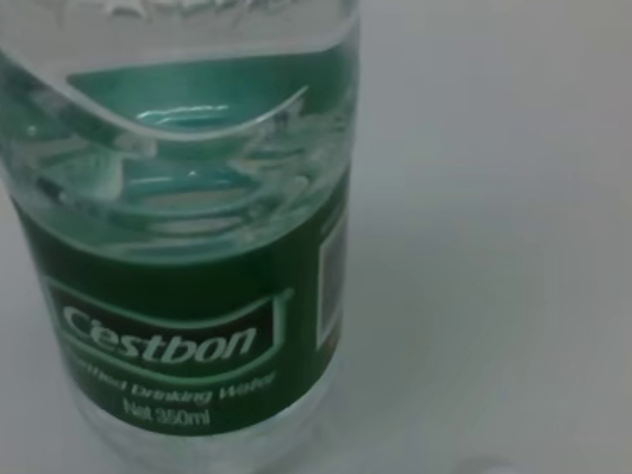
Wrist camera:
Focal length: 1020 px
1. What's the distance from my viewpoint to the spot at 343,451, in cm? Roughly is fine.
23cm.
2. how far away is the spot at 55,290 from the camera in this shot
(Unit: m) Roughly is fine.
0.17m.
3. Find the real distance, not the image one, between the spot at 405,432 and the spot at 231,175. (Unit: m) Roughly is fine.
0.10m.
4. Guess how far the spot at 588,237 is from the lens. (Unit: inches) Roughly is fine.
11in.
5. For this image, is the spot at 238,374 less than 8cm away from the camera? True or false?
False.
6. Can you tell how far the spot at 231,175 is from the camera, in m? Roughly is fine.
0.15m.
